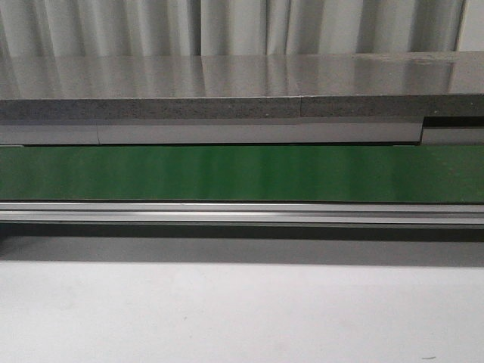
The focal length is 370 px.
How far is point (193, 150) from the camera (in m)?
0.480
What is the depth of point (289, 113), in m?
0.651
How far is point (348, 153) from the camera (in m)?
0.456
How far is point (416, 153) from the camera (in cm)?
45.7
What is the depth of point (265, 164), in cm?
43.8
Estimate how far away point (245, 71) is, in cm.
124.3
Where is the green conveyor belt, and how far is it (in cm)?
(335, 174), 40.4 cm
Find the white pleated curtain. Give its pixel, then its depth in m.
(29, 29), 1.261 m
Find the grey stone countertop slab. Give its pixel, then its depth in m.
(153, 88), 1.313 m
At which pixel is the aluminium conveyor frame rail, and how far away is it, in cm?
(10, 212), 37.6 cm
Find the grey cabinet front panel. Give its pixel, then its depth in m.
(467, 131), 0.671 m
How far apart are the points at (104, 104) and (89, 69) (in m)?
0.821
